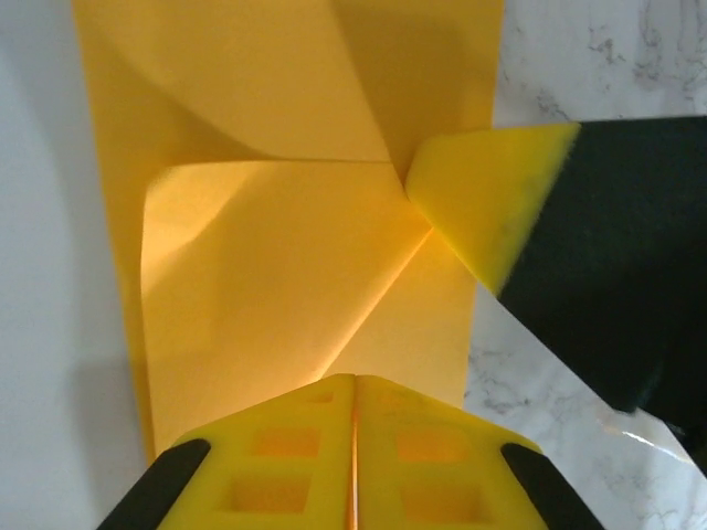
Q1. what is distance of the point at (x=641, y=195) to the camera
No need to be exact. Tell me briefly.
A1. The point at (x=641, y=195) sits about 7cm away.

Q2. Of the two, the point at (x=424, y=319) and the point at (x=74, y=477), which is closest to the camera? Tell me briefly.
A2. The point at (x=74, y=477), I think.

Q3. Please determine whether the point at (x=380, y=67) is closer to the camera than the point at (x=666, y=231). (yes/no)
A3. no

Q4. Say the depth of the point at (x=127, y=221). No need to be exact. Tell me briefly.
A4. The camera is 8cm from the point at (x=127, y=221).

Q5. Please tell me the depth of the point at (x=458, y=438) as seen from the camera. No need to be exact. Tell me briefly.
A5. About 7cm from the camera.

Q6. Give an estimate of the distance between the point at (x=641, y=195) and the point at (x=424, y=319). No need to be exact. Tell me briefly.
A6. Just about 7cm.

